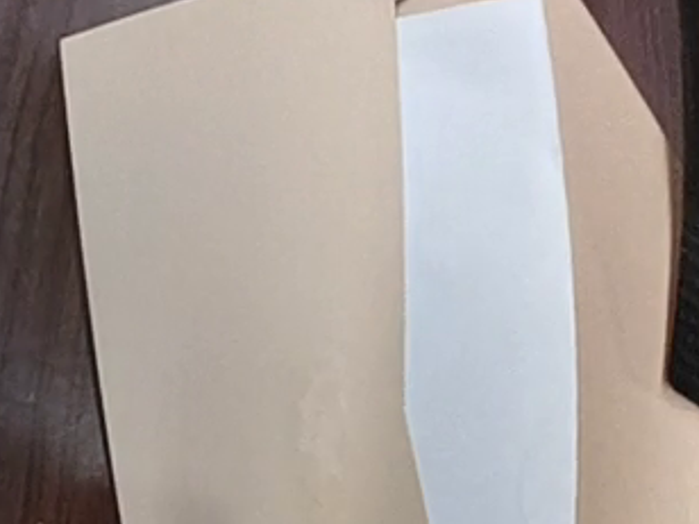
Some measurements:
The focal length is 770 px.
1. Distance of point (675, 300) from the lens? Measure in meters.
0.143
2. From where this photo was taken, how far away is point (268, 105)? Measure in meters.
0.196
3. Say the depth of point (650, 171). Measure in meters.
0.148
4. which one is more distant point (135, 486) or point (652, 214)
point (135, 486)
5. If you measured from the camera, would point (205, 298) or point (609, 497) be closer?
point (609, 497)
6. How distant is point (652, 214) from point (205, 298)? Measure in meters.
0.112
